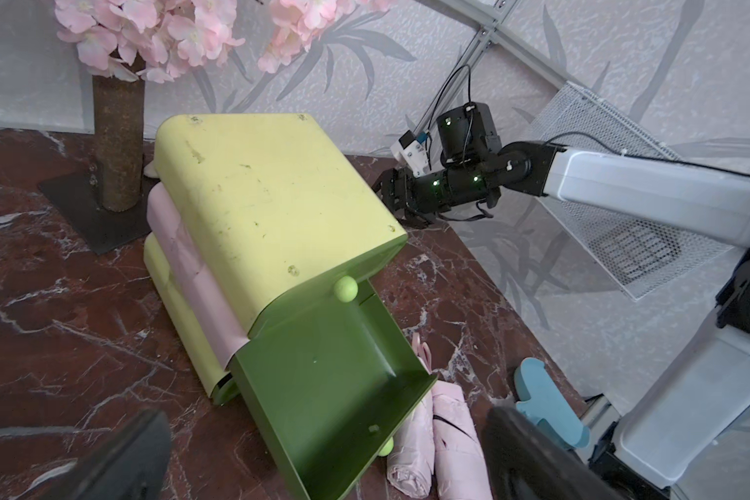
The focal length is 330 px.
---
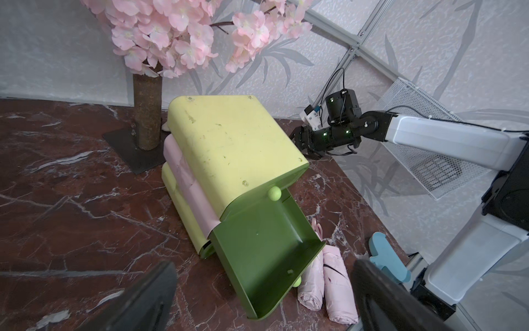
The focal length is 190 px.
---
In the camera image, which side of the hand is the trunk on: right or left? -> left
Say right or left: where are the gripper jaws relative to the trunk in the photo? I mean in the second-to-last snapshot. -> right
